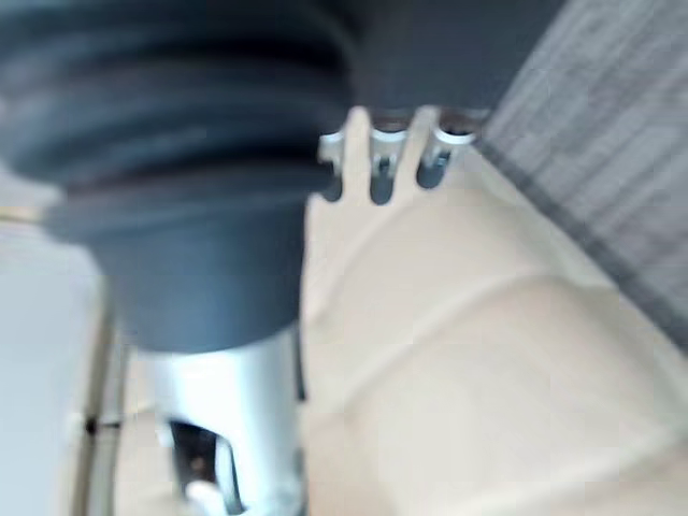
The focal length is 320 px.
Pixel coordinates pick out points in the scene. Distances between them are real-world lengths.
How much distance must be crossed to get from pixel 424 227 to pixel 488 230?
3.07 inches

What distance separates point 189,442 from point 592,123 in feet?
2.548

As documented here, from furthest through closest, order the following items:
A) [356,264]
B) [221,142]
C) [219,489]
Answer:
[356,264]
[219,489]
[221,142]

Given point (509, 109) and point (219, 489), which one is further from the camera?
point (509, 109)

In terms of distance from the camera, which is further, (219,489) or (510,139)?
(510,139)

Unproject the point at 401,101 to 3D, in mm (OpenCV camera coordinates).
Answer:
(16, -40, 77)

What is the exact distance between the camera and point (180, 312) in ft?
0.215

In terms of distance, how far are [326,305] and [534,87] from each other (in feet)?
2.092

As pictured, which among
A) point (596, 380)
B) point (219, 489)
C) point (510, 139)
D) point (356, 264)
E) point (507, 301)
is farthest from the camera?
point (510, 139)

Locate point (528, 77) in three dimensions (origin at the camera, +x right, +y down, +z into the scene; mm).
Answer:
(418, -413, 698)

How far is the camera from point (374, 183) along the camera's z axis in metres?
0.161

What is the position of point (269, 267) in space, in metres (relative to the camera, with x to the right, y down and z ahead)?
(-0.014, 0.000, 0.067)

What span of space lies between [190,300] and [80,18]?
0.045 metres

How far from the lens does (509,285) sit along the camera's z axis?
351 mm

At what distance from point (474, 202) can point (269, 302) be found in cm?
44.0

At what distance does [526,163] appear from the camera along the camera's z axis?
0.684 meters

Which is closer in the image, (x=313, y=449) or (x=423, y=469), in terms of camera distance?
(x=423, y=469)

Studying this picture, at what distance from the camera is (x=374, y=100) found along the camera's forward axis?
75 millimetres

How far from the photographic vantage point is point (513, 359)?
1.001ft

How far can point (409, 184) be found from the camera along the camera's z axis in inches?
19.08

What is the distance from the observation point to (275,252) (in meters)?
0.066

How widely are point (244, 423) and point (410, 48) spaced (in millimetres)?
87

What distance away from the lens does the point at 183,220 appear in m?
0.056
